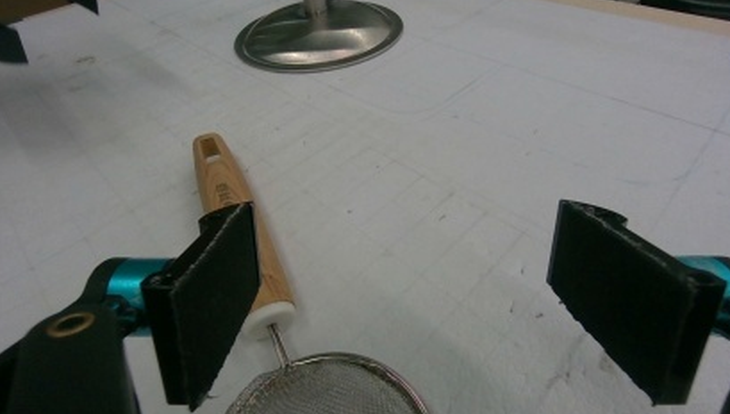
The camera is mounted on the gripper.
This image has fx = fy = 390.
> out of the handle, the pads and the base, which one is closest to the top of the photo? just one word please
base
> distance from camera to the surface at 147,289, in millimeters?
63 millimetres
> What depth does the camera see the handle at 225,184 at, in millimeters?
180 millimetres
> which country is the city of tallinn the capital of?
tallinn is the capital of estonia.
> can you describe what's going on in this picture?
an open gripper with two dark pads is above a whitish, marked-up work surface. a mesh strainer with a wooden handle lies toward the left and bottom, partly cut off by the edge of the photo. farther back there's a shiny round metal base with a post rising out of view.
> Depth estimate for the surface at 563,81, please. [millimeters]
258 millimetres
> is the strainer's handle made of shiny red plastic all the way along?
no, the handle is mostly light brown wood, with a white collar near the mesh end.
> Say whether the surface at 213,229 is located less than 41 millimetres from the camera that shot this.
nope
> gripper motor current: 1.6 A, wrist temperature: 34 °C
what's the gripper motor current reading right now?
1.6 A
